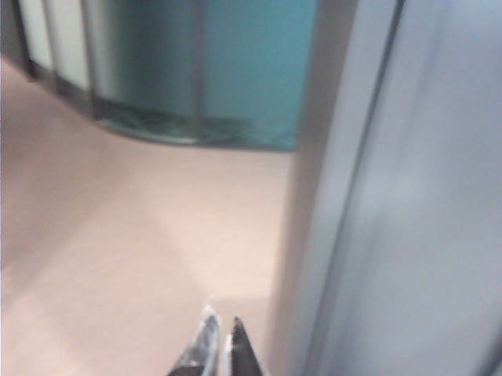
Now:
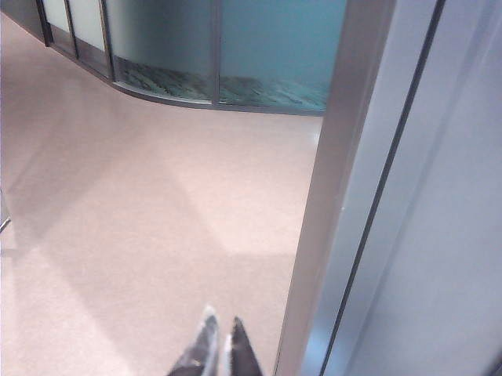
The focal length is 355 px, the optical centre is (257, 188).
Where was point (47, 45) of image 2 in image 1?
[31, 81]
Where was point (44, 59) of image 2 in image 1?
[27, 96]
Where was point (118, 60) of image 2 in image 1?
[102, 100]
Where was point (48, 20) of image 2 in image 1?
[30, 58]
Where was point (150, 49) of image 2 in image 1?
[134, 91]
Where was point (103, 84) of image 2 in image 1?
[85, 123]
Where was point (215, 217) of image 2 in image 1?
[199, 260]
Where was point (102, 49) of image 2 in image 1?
[87, 89]
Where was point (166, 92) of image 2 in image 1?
[149, 130]
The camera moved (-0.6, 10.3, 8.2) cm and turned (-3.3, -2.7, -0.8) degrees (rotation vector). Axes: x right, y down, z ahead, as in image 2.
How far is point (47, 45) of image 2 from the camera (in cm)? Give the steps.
Same point in image 1: (31, 81)
Lens distortion: small
Without the rotation = (31, 81) rotated by (3.3, 2.7, 0.8) degrees = (51, 59)
Shift in y = 59 - 45 = 14 px
Pixels from centre = 59 - 188 = -129 px
Depth = (focal length × move down - pixels from centre × move ahead) / shift = (355 × 10.3 - (-129) × 8.2) / 14 = (3656.5 - (-1057.8)) / 14 = 4714.3 / 14 = 336.7 cm
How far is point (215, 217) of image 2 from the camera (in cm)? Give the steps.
Same point in image 1: (199, 260)
Lens distortion: small
Without the rotation = (199, 260) rotated by (3.3, 2.7, 0.8) degrees = (216, 238)
Shift in y = 238 - 217 = 21 px
Pixels from centre = 238 - 188 = 50 px
Depth = (focal length × move down - pixels from centre × move ahead) / shift = (355 × 10.3 - 50 × 8.2) / 21 = (3656.5 - 410) / 21 = 3246.5 / 21 = 154.6 cm
